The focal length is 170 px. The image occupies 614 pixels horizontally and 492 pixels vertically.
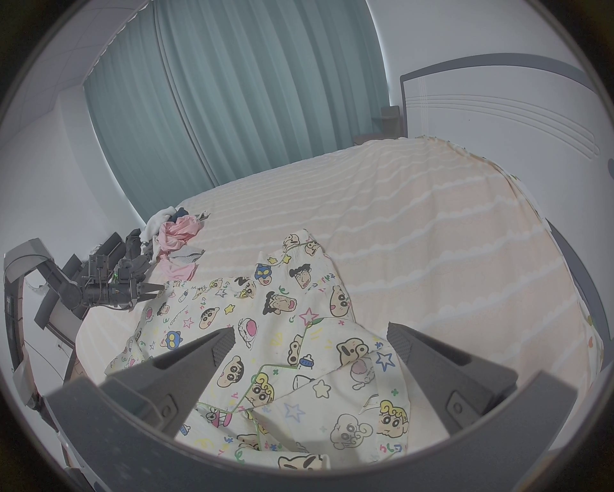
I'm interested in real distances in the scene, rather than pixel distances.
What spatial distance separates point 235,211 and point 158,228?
1.253ft

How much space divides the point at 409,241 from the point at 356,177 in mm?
359

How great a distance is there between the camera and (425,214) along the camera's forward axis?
27.0 centimetres

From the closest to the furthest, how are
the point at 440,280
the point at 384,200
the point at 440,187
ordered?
the point at 440,280 → the point at 440,187 → the point at 384,200

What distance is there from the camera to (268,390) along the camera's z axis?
0.171 m

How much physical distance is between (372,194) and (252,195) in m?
0.587

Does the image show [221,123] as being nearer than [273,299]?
No

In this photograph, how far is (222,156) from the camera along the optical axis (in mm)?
1337

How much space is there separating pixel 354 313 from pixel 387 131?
4.707 ft

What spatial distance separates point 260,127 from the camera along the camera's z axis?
117.1 centimetres

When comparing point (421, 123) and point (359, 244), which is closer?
point (359, 244)

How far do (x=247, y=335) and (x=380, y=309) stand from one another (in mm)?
219

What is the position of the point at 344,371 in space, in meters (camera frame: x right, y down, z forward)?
(0.048, 0.158, 0.176)

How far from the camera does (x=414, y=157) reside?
0.409m

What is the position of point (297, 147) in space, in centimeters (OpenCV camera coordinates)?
(-8.0, -84.4, 128.6)

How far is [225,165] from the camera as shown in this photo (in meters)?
1.398

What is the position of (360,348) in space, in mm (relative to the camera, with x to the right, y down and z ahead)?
(67, 127, 181)

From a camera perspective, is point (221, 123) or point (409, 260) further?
point (221, 123)

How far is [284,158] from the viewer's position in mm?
1356

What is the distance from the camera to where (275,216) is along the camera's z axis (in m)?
0.537

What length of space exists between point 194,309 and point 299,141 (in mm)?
1399

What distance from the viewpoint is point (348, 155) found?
75.6cm

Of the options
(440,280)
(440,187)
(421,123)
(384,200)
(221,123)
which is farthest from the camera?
(221,123)
